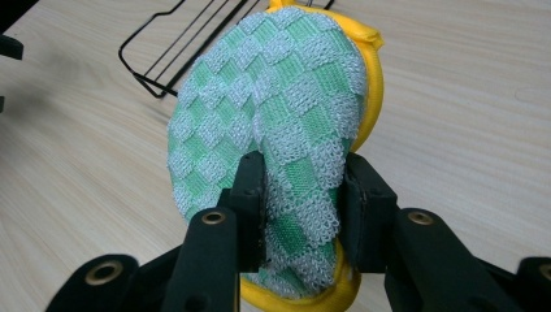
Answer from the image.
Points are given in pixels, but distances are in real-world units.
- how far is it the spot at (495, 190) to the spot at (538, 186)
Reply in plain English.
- The distance is about 2.5 cm.
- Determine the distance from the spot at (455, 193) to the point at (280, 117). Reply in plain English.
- They're about 17.1 cm apart.
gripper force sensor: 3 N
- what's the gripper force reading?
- The gripper force reads 3 N.
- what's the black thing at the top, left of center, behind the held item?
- a black wire rack
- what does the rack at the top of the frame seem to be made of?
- It seems to be made of thin metal wire with a black finish.
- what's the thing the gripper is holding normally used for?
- It looks like a scrubbing sponge, normally used for cleaning dishes or surfaces.
